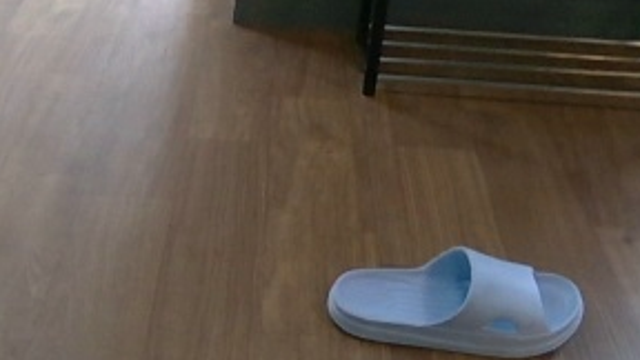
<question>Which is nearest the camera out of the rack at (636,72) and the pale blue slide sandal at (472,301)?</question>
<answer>the pale blue slide sandal</answer>
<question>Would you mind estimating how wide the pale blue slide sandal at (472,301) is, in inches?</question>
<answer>roughly 4 in</answer>
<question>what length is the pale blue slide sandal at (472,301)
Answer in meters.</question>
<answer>roughly 0.22 m</answer>
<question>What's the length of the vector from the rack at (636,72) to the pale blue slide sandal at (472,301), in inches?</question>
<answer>roughly 27 in</answer>
